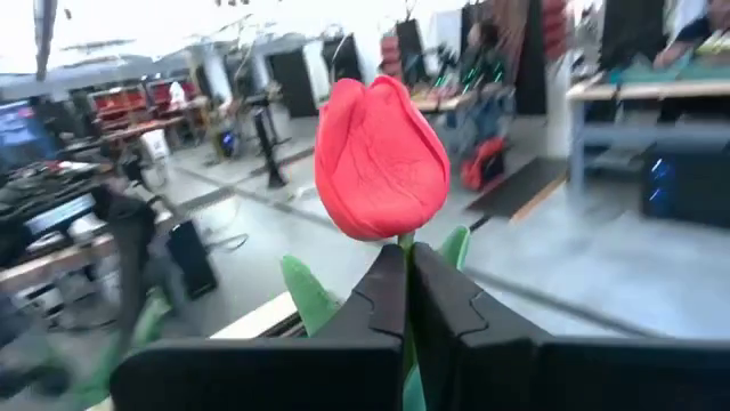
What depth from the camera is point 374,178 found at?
103 millimetres

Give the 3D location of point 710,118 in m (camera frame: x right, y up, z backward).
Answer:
(2.061, 0.497, -2.185)

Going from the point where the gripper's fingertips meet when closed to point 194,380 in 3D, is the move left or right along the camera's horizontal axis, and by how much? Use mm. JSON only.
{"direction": "left", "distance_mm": 27}

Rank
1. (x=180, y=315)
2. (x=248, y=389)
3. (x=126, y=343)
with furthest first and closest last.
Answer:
(x=180, y=315) > (x=126, y=343) > (x=248, y=389)

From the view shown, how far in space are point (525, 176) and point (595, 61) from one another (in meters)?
1.06

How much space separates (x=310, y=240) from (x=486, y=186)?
5.308 ft

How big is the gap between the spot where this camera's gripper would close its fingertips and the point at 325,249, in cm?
281.3

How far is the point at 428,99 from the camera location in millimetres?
3307

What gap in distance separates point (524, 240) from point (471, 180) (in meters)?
0.91

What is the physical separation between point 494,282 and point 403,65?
286.1 cm

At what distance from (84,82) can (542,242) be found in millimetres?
5391

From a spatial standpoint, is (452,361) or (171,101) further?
(171,101)

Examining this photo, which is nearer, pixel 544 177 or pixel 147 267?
pixel 147 267

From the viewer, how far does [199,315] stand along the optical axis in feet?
7.60

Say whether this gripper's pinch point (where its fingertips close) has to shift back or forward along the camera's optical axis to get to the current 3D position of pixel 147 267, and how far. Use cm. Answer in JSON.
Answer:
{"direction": "forward", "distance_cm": 51.8}

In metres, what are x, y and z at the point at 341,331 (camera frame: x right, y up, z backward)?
(-0.004, -0.021, -0.061)

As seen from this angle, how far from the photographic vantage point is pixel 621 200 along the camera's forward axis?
104.78 inches

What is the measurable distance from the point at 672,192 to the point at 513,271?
1.09 metres

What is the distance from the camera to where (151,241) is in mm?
647

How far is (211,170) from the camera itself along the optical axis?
215.64 inches

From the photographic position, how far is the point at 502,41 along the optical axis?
15.603 feet

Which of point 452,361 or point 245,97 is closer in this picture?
point 452,361

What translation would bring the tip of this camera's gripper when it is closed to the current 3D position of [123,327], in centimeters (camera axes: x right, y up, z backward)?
(-39.6, -18.3, -48.2)

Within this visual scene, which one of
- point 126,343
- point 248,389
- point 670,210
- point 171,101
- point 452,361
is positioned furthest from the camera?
point 171,101

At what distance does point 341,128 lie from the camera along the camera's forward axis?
104 millimetres

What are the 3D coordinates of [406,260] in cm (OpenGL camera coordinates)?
(1.1, -1.5, -9.6)

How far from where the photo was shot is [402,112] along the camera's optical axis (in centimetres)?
10.9
